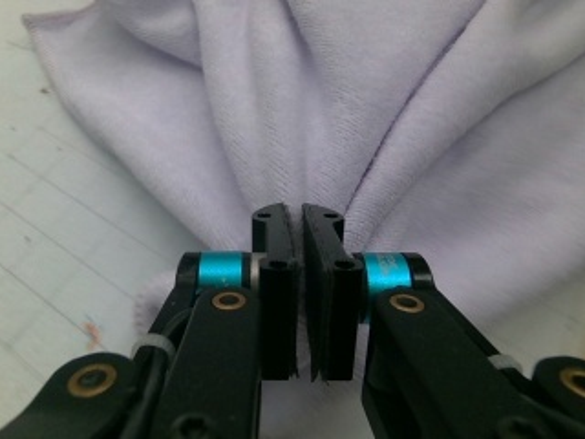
> So how far is the spot at pixel (468, 346) from the cloth @ (417, 117), in m? A rough figure will do. Use a full sentence.
A straight line from the spot at pixel (468, 346) to the cloth @ (417, 117) would be 0.10 m long.
> How far apart, point to point, are the spot at pixel (202, 381) and the spot at pixel (300, 397), in m? A rough figure will do. Use a full sentence.
The Euclidean distance from the spot at pixel (202, 381) to the spot at pixel (300, 397) measures 0.09 m.
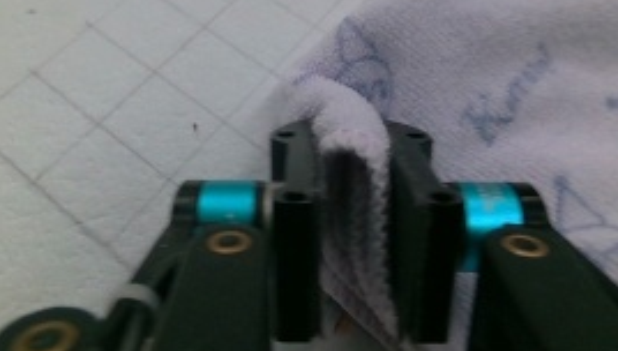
> So how far is the spot at pixel (543, 287) from the spot at pixel (187, 33), in m? A rough figure will do. Use a full sentence.
A straight line from the spot at pixel (543, 287) to the spot at pixel (187, 33) would be 0.11 m long.
> How far apart, point to point, are the spot at pixel (240, 1) and the spot at pixel (58, 88), in m? A rough figure will do. Use a full sentence.
The Euclidean distance from the spot at pixel (240, 1) to the spot at pixel (58, 88) measures 0.05 m.
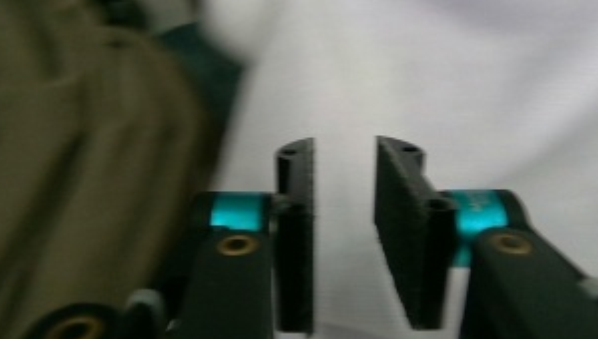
> So how far is the towel @ (515, 60) from the spot at pixel (323, 308), in m? A rough figure will do. Use a full sentence.
A straight line from the towel @ (515, 60) to the spot at pixel (323, 308) would be 0.13 m long.
> How far apart, point to point, are the spot at pixel (106, 194) and the spot at pixel (222, 102), in m? A rough figure will do. Use a full sentence.
The Euclidean distance from the spot at pixel (106, 194) to the spot at pixel (222, 102) measures 0.13 m.
